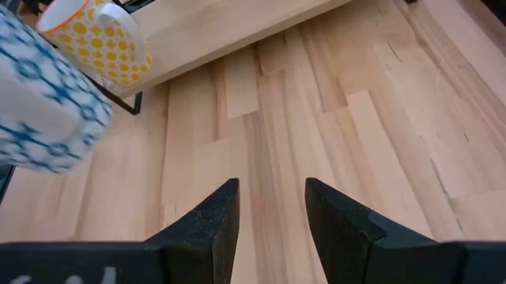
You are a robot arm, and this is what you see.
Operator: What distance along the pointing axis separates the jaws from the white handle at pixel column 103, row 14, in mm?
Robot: 202 mm
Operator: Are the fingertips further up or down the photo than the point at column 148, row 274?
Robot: up
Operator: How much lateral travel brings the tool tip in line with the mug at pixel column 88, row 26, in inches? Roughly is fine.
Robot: 7 in to the left
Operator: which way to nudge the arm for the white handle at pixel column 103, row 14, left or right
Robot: left
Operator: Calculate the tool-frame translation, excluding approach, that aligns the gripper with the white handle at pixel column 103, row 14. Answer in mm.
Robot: 166 mm to the left; 89 mm up
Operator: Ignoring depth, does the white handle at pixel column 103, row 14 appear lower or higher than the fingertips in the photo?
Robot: higher
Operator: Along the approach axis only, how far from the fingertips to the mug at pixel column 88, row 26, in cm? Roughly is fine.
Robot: 20 cm
